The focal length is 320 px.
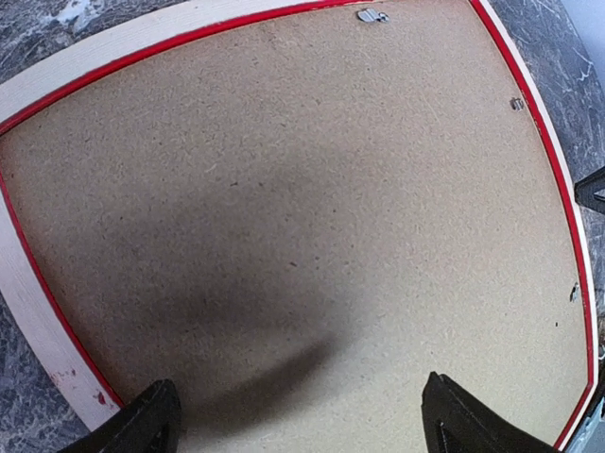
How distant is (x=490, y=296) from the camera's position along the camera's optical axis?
0.509ft

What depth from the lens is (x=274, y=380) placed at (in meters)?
0.11

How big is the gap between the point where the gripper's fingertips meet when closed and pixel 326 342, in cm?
3.1

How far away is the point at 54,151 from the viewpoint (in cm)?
9.1

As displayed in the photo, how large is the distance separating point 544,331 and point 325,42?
9.35 inches

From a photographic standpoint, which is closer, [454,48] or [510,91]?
[454,48]

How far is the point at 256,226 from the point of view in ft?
0.38

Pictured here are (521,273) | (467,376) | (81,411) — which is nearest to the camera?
(81,411)

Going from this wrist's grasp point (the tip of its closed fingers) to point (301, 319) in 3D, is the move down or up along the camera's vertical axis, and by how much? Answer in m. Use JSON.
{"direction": "up", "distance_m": 0.020}

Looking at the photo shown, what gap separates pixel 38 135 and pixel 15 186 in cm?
2.0

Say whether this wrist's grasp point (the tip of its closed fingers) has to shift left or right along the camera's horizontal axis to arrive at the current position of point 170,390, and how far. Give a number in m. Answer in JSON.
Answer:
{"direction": "left", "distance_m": 0.042}

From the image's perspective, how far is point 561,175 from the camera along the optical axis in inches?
7.91

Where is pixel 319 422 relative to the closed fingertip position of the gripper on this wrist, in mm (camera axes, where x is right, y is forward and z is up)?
(8, 24, -26)

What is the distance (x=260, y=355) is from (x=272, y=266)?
0.03 meters

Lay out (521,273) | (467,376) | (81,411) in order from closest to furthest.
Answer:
(81,411), (467,376), (521,273)

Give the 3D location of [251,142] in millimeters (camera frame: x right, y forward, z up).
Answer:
(-16, 116, 31)

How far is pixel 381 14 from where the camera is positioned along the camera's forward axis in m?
0.14

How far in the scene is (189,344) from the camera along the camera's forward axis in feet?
0.34

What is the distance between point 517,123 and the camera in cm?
18.1

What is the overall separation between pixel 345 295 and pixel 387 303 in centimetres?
2.1

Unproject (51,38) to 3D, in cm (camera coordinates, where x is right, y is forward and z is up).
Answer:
(-10.8, 9.8, 8.4)

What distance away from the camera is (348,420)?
0.12 meters

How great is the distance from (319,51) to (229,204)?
3.11 inches

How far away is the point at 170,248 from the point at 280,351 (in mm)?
54

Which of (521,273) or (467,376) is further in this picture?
(521,273)

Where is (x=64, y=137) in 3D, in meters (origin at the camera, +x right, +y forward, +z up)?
(-0.082, 0.093, 0.032)

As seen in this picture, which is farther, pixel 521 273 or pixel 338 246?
pixel 521 273
